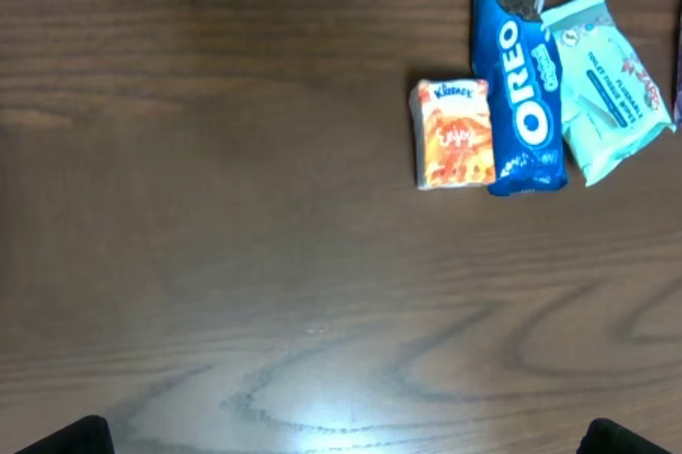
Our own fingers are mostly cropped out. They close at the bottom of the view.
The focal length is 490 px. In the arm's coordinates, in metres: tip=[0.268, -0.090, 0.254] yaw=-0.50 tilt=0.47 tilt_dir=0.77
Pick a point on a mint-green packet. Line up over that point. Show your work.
Mint-green packet: at (616, 118)
Going straight down, the gripper lands at: (286, 314)
Error right in the image ≈ 0.231 m
Error up in the image ≈ 0.144 m
Image right, in the arm's axes = (cos(yaw), sin(yaw)) = (cos(-0.50), sin(-0.50)) = (0.878, -0.479)
Image up, in the arm's axes = (-sin(yaw), cos(yaw)) = (0.479, 0.878)
Move = error right × image right + error up × image up = 0.231 × (0.878, -0.479) + 0.144 × (0.479, 0.878) = (0.272, 0.016) m
Target = tip + move = (0.268, -0.090) + (0.272, 0.016) = (0.540, -0.074) m
Distance to move = √(0.272² + 0.016²) = 0.272 m
Lined up before the move (within 0.02 m)? 0.272 ≥ 0.02, so no
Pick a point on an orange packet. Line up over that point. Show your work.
Orange packet: at (448, 103)
Going straight down, the gripper lands at: (286, 314)
Error right in the image ≈ 0.107 m
Error up in the image ≈ 0.148 m
Image right, in the arm's axes = (cos(yaw), sin(yaw)) = (cos(-0.50), sin(-0.50)) = (0.878, -0.479)
Image up, in the arm's axes = (-sin(yaw), cos(yaw)) = (0.479, 0.878)
Move = error right × image right + error up × image up = 0.107 × (0.878, -0.479) + 0.148 × (0.479, 0.878) = (0.165, 0.079) m
Target = tip + move = (0.268, -0.090) + (0.165, 0.079) = (0.433, -0.011) m
Distance to move = √(0.165² + 0.079²) = 0.183 m
Lined up before the move (within 0.02 m)? 0.183 ≥ 0.02, so no
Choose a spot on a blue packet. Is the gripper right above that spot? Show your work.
Blue packet: at (515, 50)
Going straight down, the gripper lands at: (286, 314)
Error right in the image ≈ 0.155 m
Error up in the image ≈ 0.188 m
Image right, in the arm's axes = (cos(yaw), sin(yaw)) = (cos(-0.50), sin(-0.50)) = (0.878, -0.479)
Image up, in the arm's axes = (-sin(yaw), cos(yaw)) = (0.479, 0.878)
Move = error right × image right + error up × image up = 0.155 × (0.878, -0.479) + 0.188 × (0.479, 0.878) = (0.226, 0.091) m
Target = tip + move = (0.268, -0.090) + (0.226, 0.091) = (0.494, 0.001) m
Distance to move = √(0.226² + 0.091²) = 0.244 m
Lined up (within 0.02 m)? 0.244 ≥ 0.02, so no
